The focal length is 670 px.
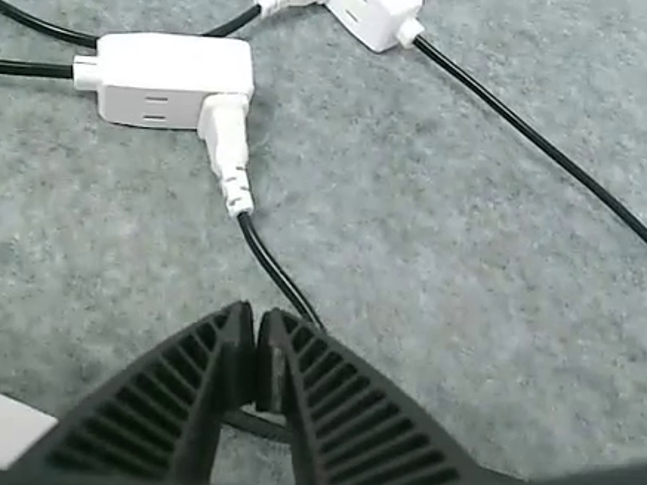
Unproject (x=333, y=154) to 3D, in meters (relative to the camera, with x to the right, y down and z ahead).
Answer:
(0.004, -0.033, 0.248)

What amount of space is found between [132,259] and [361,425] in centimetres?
12.4

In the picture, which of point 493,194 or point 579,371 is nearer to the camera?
point 579,371

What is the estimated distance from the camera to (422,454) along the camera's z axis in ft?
0.294

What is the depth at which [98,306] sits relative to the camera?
0.627ft

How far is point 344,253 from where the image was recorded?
8.94 inches

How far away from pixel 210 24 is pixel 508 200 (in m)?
0.138

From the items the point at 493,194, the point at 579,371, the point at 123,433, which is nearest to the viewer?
the point at 123,433

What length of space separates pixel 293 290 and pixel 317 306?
1.1cm

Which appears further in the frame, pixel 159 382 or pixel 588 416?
pixel 588 416

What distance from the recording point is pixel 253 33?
26.8 centimetres

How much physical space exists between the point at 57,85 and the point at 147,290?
0.270 feet

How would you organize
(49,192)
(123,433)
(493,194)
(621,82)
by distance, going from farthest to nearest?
1. (621,82)
2. (493,194)
3. (49,192)
4. (123,433)

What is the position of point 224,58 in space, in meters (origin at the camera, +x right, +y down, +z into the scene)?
(-0.033, -0.060, 0.215)

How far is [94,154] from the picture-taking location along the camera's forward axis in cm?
21.5

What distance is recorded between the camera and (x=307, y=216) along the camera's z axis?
0.755 feet

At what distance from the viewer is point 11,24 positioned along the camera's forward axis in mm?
232

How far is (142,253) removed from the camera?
20.3cm

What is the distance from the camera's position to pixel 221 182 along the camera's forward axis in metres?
0.214

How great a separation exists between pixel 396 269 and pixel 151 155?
9.2 cm

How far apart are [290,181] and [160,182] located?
46mm

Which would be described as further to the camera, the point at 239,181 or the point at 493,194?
the point at 493,194

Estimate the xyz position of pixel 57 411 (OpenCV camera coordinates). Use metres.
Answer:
(-0.069, 0.044, 0.175)
